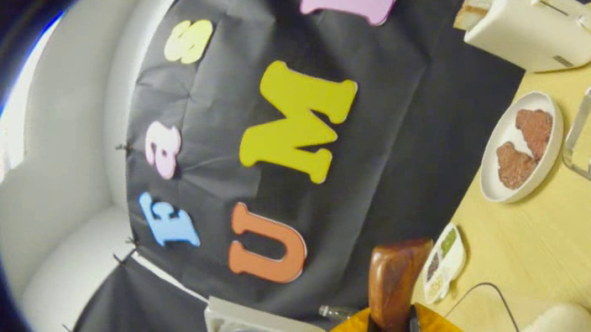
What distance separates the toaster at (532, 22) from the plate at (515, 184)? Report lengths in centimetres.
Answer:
about 27.1 centimetres
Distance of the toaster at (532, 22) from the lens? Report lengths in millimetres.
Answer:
about 186 millimetres
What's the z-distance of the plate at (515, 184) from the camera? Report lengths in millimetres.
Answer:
about 290 millimetres
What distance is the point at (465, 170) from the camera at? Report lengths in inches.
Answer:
about 25.8 inches
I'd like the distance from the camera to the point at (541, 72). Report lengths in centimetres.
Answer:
about 32.2 centimetres
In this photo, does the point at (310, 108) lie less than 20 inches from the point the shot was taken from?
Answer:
nope
